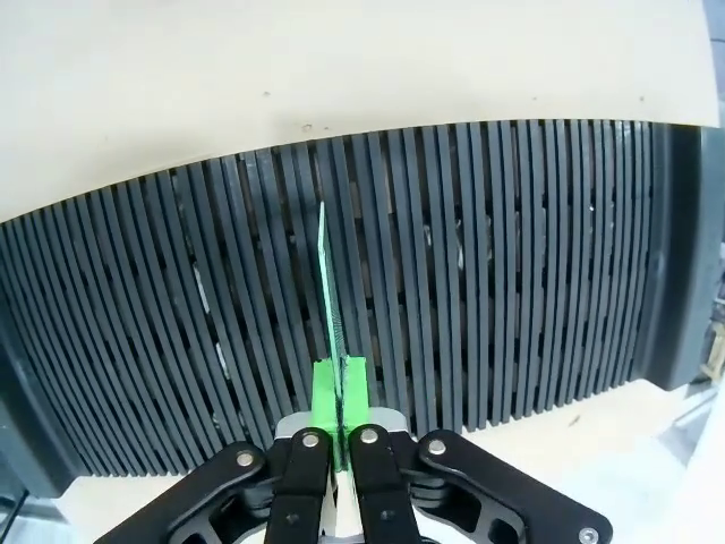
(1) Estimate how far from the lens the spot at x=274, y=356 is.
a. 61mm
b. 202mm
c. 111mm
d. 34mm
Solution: b. 202mm
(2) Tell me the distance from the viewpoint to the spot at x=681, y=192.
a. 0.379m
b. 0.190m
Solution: b. 0.190m
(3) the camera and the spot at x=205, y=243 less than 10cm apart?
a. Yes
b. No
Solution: b. No
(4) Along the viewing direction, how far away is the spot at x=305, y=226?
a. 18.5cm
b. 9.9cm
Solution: a. 18.5cm
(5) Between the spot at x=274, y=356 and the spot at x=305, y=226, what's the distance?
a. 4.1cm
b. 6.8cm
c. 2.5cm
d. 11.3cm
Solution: b. 6.8cm
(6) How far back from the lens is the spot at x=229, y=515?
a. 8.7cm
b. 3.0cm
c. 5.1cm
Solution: a. 8.7cm
